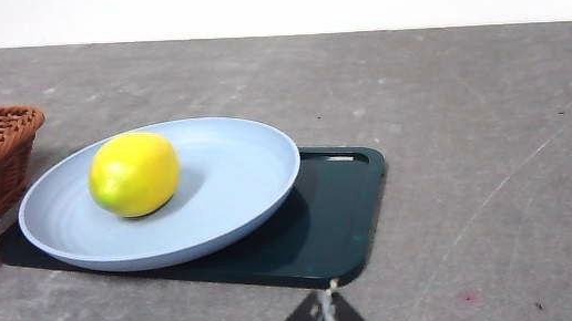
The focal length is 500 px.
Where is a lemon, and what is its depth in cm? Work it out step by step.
Position in the image: (133, 175)
Edges: (134, 132), (134, 216)
Size in the image = 216 - 132 = 84 px
True size ~ 6.1 cm
Distance = focal length * true size / size in the image = 500 * 6.1 / 84 = 36.3 cm
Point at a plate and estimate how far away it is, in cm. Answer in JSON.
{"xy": [239, 164], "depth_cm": 40.8}
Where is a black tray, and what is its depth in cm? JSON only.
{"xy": [313, 242], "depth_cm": 33.1}
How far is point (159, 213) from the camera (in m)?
0.367
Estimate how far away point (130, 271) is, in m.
0.332
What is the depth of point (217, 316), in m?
0.293
